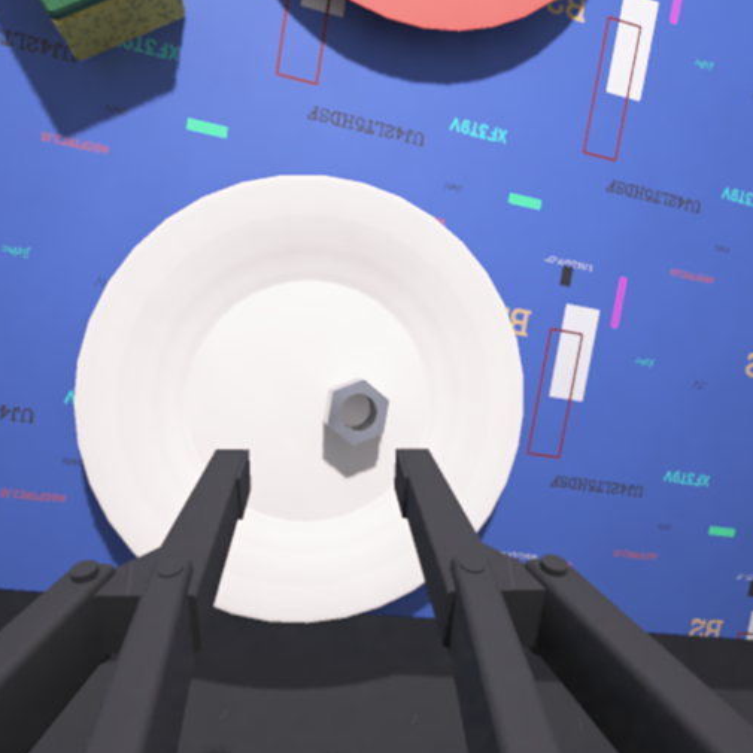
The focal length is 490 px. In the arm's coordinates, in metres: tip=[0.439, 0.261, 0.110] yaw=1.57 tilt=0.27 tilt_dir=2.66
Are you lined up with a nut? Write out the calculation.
Nut: pixel (369, 424)
Where the gripper would land: (291, 408)
Offset right in the image ~ 0.043 m
Offset up in the image ~ -0.008 m
Image right, in the arm's axes = (cos(yaw), sin(yaw)) = (cos(1.57), sin(1.57)) = (0.001, 1.000)
Image up, in the arm's axes = (-sin(yaw), cos(yaw)) = (-1.000, 0.001)
Move = offset right * image right + offset up * image up = 0.043 * (0.001, 1.000) + (-0.008) * (-1.000, 0.001) = (0.008, 0.043) m
Target = tip + move = (0.439, 0.261) + (0.008, 0.043) = (0.447, 0.304) m
Length of the move = sqrt(0.008**2 + 0.043**2) = 0.044 m
Lined up (within 0.02 m)? 0.044 >= 0.02, so no
